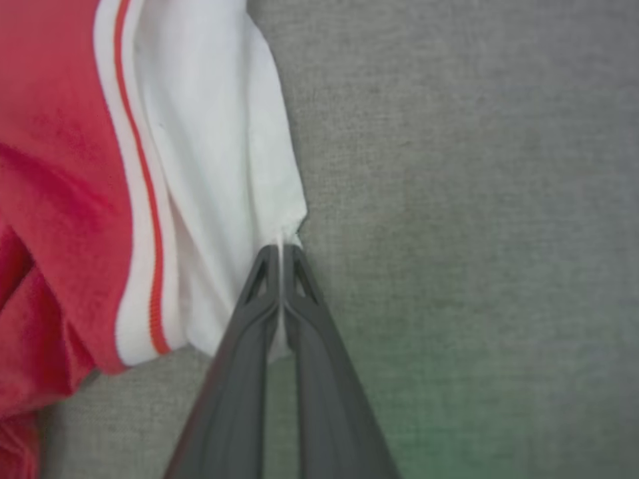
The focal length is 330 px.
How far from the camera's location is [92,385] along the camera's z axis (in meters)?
0.096

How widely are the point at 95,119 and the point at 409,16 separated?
0.113 metres

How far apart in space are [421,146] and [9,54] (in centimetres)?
15.5

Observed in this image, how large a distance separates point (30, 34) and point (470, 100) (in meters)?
0.162

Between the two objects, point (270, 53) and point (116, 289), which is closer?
point (116, 289)

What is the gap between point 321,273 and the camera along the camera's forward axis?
10.1 cm

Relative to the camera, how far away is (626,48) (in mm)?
116

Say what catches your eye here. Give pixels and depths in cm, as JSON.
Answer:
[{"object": "white sleeve", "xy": [225, 167], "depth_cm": 9.7}]

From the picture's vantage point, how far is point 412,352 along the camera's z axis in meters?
0.098

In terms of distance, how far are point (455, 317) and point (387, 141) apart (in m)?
0.057

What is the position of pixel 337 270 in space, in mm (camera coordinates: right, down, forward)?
(5, 9, 101)

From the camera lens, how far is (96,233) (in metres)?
0.092

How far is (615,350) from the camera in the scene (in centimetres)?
9.8

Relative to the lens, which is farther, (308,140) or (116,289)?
(308,140)

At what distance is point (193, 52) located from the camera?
10.0 centimetres

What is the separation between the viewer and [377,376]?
0.318ft

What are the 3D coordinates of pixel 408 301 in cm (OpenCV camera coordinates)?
(2.6, 1.8, 10.0)
